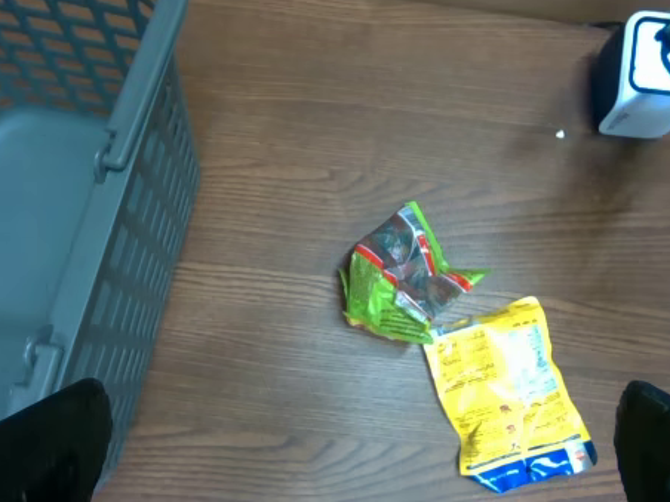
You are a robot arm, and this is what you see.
### How far does the arm still need to advance before the fingertips are even with the printed packet near (510,410)? (in centimeters) Answer in a sentence.
Along the gripper's pointing direction, the printed packet near (510,410) lies ahead of the fingertips by 28.2 cm.

### Need to align with the printed packet near (510,410): what's my horizontal and vertical correction? (in centimeters) Answer in a sentence.
To center the printed packet near (510,410) on the tool axis, the gripper moves 15.3 cm to the right and 29.4 cm down.

